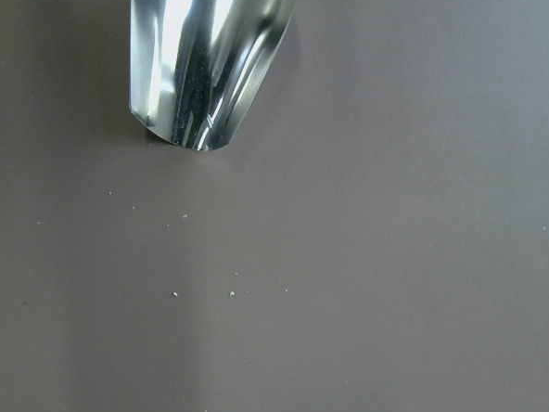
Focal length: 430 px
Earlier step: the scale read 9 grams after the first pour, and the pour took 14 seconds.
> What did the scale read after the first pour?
The scale read 9 grams after the first pour.
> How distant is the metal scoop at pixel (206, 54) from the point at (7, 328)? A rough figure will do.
A string stretched from the point at (7, 328) to the metal scoop at pixel (206, 54) would measure 236mm.
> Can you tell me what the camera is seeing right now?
The camera is looking at a plain, dull grey-brown surface with a few tiny pale specks on it. A shiny, curved metal piece that looks like the end of a scoop reaches in from the top edge. The rest of the surface is empty.
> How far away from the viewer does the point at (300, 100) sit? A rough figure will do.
The camera sees the point at (300, 100) at a depth of 290mm.
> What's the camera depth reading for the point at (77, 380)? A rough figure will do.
The point at (77, 380) is at a depth of 304mm.
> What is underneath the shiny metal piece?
A plain grey-brown surface
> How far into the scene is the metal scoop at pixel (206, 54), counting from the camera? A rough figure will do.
The metal scoop at pixel (206, 54) has a depth from the camera of 268mm.
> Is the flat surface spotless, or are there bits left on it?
It isn't spotless, as a few tiny pale specks are scattered on it.
